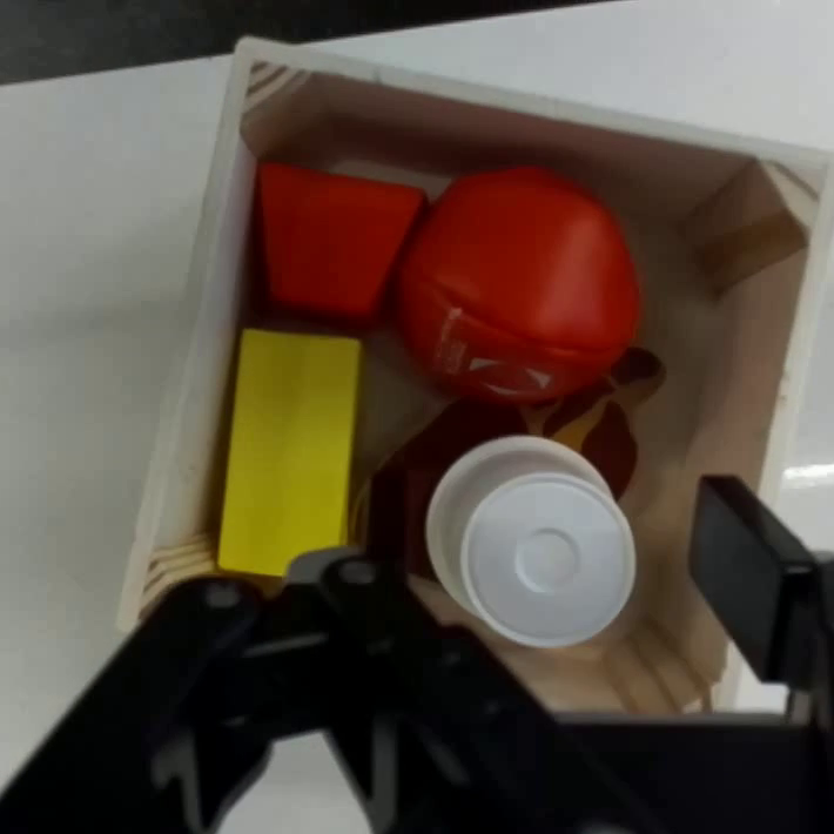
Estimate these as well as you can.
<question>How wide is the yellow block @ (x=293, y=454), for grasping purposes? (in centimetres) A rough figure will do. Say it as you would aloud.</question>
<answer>Three centimetres</answer>
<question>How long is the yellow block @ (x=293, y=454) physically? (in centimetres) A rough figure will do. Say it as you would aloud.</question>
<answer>Six centimetres</answer>
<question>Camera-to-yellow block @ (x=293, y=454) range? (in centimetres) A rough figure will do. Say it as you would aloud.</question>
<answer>Twenty-one centimetres</answer>
